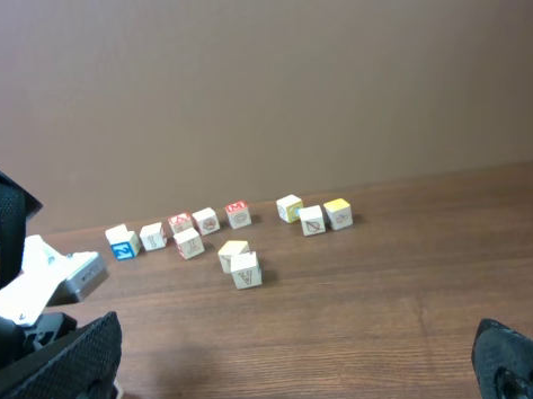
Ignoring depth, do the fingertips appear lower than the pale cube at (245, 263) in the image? Yep
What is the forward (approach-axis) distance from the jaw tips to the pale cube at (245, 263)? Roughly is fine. 29 cm
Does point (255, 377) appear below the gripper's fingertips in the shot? Yep
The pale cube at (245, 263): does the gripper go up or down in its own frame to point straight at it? Down
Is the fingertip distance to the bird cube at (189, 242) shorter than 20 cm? Nope
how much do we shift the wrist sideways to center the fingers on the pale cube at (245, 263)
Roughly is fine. Left by 6 cm
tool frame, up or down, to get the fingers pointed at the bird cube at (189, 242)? Down
